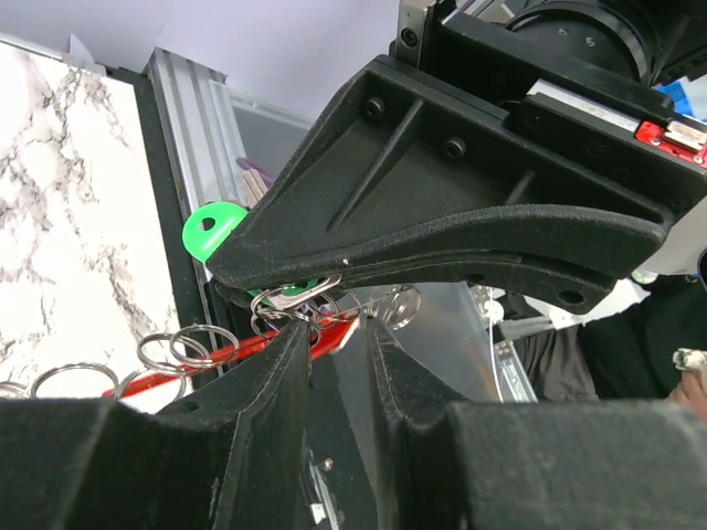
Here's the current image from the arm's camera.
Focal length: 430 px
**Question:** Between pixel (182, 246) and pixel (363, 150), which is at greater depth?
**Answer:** Pixel (182, 246).

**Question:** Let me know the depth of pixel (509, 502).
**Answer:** 0.029m.

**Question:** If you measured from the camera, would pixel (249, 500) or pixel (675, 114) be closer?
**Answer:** Pixel (249, 500).

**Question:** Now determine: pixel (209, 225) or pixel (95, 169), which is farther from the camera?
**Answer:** Pixel (95, 169).

